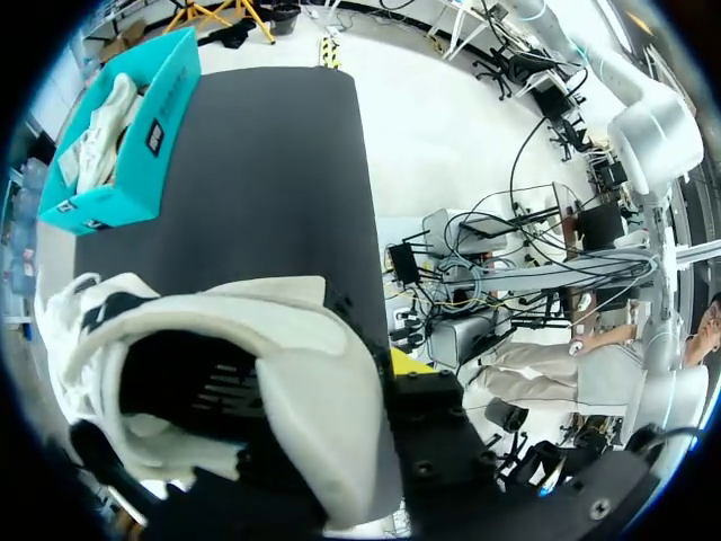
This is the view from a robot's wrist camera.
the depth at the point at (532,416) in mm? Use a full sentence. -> Seen from the camera, the point at (532,416) lies at a depth of 1583 mm.
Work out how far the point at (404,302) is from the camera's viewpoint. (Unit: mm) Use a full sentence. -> The estimated depth of the point at (404,302) from the camera is 1155 mm.
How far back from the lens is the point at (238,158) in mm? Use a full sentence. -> Seen from the camera, the point at (238,158) lies at a depth of 361 mm.
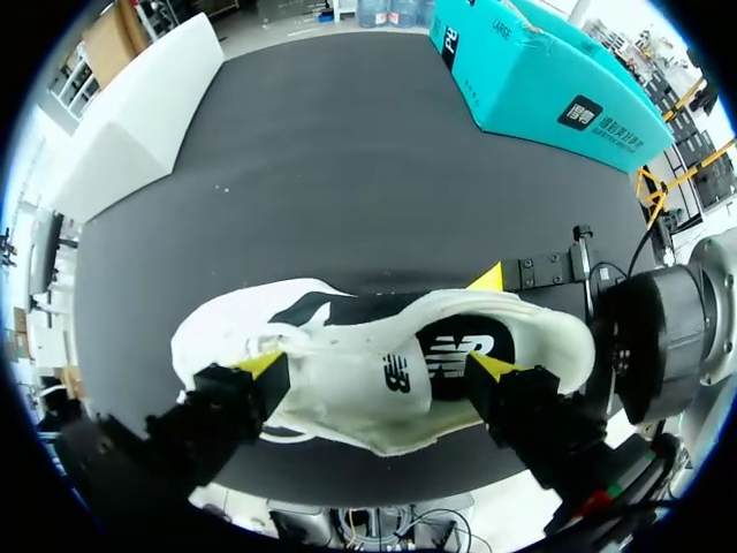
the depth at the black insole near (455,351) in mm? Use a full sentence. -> Seen from the camera, the black insole near (455,351) lies at a depth of 155 mm.
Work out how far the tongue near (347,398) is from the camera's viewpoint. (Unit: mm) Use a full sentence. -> The estimated depth of the tongue near (347,398) from the camera is 111 mm.
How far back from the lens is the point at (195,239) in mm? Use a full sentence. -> Seen from the camera, the point at (195,239) lies at a depth of 209 mm.
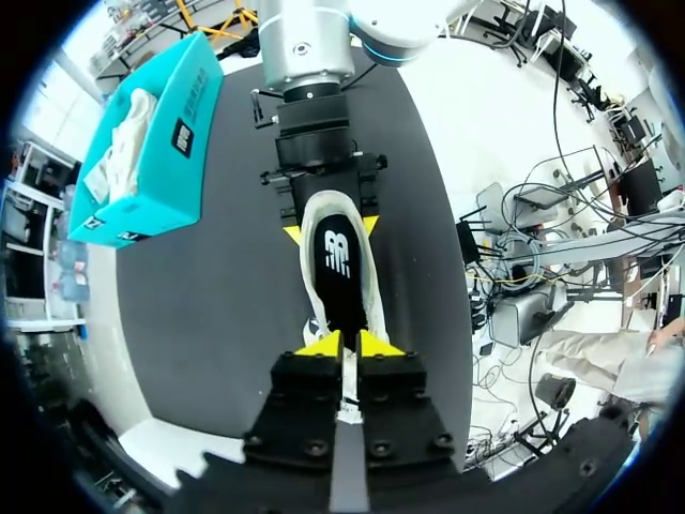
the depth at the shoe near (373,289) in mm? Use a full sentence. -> Seen from the camera, the shoe near (373,289) lies at a depth of 222 mm.
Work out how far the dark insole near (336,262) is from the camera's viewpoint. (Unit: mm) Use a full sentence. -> The estimated depth of the dark insole near (336,262) from the camera is 277 mm.
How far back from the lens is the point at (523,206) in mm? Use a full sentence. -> Seen from the camera, the point at (523,206) lies at a depth of 762 mm.
